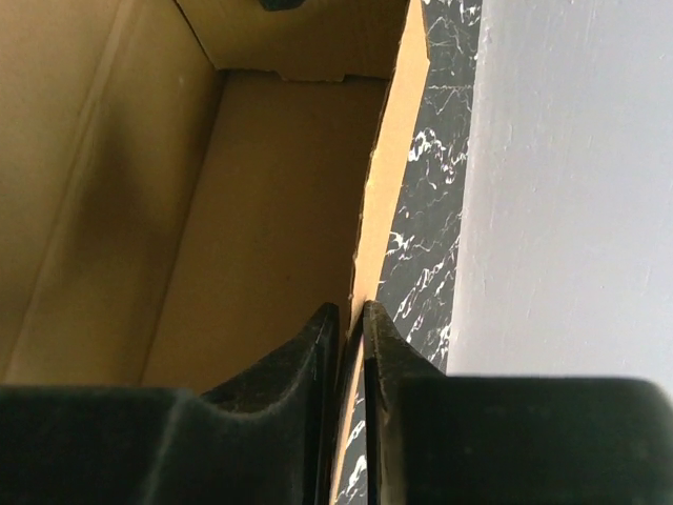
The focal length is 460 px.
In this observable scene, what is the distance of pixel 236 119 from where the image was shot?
207mm

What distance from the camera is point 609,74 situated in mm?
491

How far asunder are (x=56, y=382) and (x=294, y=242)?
0.10 m

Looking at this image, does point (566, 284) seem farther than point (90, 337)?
Yes

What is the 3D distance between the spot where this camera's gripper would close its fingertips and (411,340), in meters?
0.38

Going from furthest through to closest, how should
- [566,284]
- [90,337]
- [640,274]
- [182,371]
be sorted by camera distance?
[566,284], [640,274], [182,371], [90,337]

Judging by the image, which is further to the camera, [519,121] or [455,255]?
[455,255]

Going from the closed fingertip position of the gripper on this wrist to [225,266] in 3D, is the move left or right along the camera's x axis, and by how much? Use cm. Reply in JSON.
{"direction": "left", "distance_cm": 5.0}

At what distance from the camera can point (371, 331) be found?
11.1cm

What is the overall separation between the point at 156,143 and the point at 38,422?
0.17 m

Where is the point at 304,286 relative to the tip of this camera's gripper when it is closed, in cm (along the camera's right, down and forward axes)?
(-1.7, -0.5, 3.8)

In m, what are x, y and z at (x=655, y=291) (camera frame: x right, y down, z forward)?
(0.400, 0.049, 0.537)

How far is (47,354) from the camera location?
0.16 metres

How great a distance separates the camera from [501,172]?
0.58 m

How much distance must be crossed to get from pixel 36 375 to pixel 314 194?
0.12 m

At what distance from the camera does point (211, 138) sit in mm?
208

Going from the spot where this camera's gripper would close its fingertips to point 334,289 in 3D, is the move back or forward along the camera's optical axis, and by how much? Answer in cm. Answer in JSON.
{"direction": "forward", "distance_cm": 3.6}

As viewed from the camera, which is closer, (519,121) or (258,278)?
(258,278)

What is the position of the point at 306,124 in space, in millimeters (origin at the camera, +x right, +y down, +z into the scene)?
(-13, -55, 200)

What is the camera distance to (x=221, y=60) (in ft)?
0.66

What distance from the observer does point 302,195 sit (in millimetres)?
195

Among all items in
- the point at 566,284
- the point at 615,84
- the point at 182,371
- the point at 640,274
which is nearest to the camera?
the point at 182,371

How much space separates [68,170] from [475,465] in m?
0.16

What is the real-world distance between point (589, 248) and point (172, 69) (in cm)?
54.6

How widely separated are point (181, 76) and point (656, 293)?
59.3cm

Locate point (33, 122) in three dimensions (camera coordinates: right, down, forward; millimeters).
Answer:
(-89, -38, 140)

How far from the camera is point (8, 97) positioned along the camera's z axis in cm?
13.3
